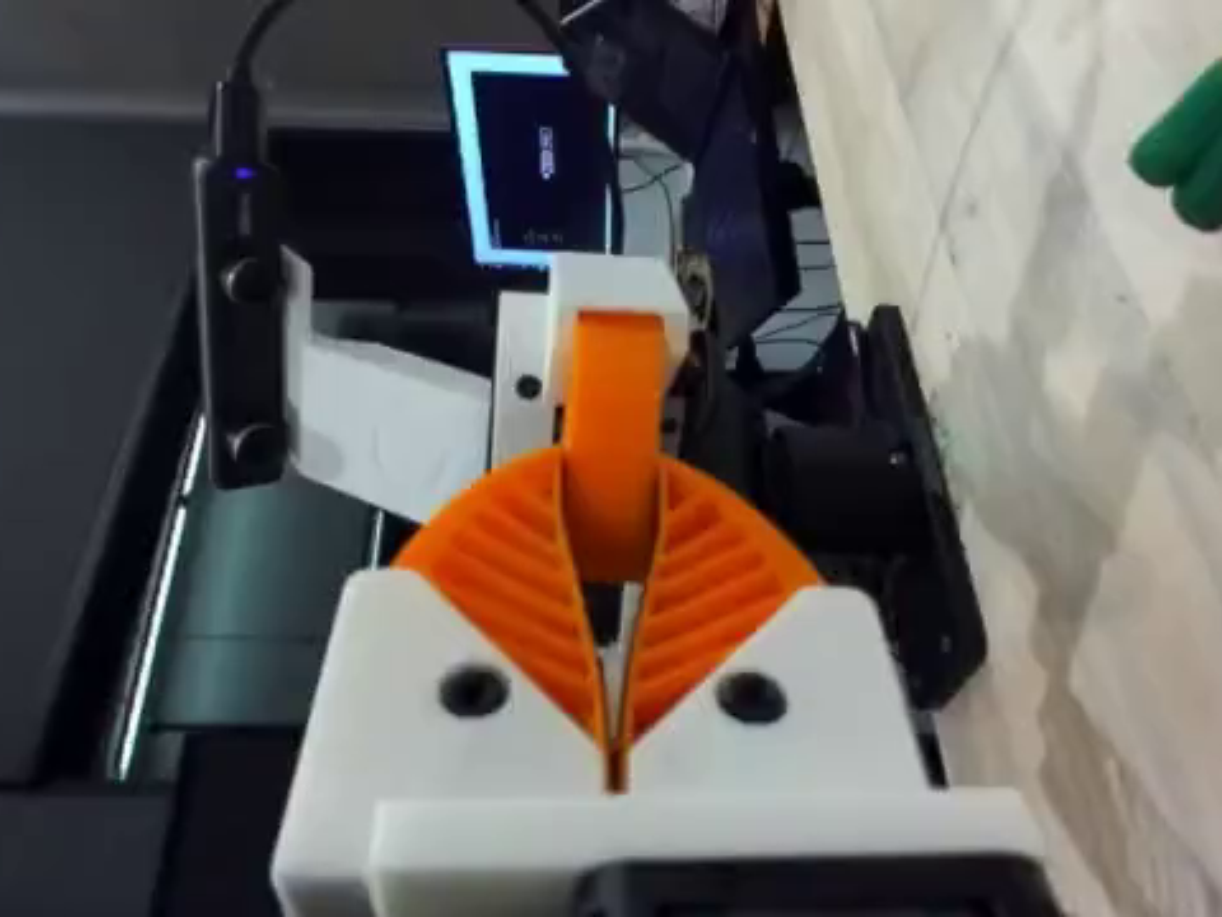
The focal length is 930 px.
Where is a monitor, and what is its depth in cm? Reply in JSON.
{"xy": [535, 128], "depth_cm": 219.7}
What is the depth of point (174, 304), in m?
2.960
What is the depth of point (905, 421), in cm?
45.2
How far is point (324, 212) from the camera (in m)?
3.600
